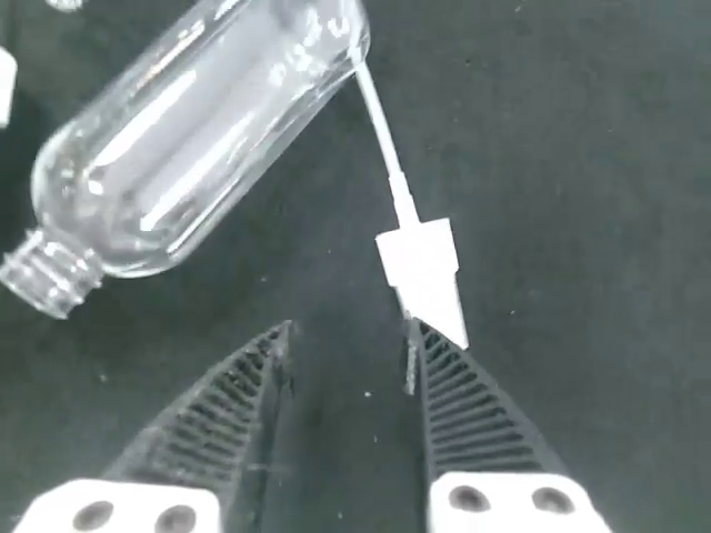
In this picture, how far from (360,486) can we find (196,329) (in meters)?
0.07

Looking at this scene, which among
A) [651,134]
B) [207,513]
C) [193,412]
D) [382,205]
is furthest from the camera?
[651,134]

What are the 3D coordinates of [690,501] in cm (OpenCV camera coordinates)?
(12.2, 8.6, 17.9)

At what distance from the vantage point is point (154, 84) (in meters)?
0.12

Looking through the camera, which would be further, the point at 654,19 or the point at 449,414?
the point at 654,19

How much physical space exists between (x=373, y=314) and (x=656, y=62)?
15.9cm

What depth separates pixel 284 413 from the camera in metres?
0.14

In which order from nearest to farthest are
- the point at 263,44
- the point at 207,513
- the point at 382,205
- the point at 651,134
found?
the point at 207,513
the point at 263,44
the point at 382,205
the point at 651,134

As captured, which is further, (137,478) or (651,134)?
(651,134)

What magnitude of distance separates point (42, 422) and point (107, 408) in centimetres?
1.5

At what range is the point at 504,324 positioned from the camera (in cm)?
16.9

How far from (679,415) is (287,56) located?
18.1cm

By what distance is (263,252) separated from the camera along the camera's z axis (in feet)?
0.49

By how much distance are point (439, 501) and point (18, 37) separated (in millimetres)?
158

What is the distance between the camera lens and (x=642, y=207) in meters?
0.19

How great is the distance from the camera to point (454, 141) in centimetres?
17.4

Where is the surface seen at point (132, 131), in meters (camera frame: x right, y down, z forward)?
(-0.050, -0.030, 0.116)

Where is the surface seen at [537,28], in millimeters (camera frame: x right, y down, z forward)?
(71, -87, 190)

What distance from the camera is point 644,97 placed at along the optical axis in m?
0.20

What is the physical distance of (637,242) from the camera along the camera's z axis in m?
0.19

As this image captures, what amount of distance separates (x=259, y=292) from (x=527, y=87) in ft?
0.40

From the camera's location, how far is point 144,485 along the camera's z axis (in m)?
0.08

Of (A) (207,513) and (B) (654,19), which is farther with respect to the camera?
(B) (654,19)
